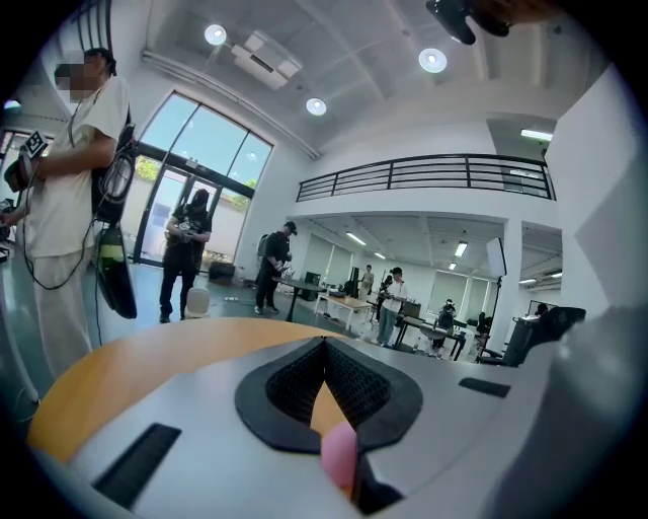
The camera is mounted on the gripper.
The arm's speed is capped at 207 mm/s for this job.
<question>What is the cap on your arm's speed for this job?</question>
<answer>207 mm/s</answer>
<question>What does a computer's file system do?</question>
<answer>It organises how data is stored, named and found on a storage drive.</answer>
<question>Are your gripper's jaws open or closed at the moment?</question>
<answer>Partly open, tips nearly touching</answer>
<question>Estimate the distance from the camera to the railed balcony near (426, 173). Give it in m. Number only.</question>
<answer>2.18</answer>
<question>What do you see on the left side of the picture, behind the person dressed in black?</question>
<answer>It is a tall glass entrance with large windows and dark frames.</answer>
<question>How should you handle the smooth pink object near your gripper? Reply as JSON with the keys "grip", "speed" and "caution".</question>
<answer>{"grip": "light and even", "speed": "slow", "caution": "check what it is made of before squeezing harder"}</answer>
